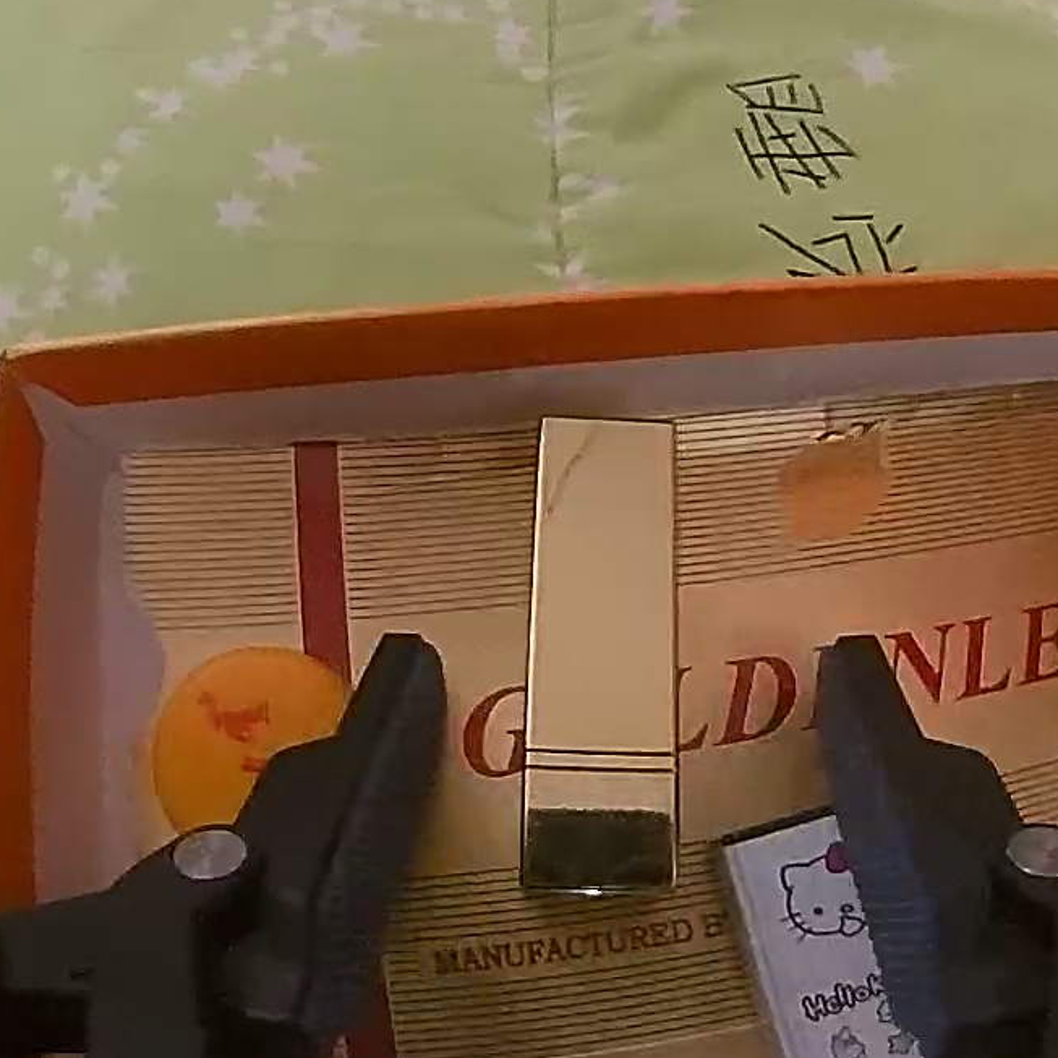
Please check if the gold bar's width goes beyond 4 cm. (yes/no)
no
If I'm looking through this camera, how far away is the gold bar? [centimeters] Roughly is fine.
The gold bar sits 11 cm from the camera.
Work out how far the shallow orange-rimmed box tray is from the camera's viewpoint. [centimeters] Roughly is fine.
The z-distance from the camera to the shallow orange-rimmed box tray is 13 cm.
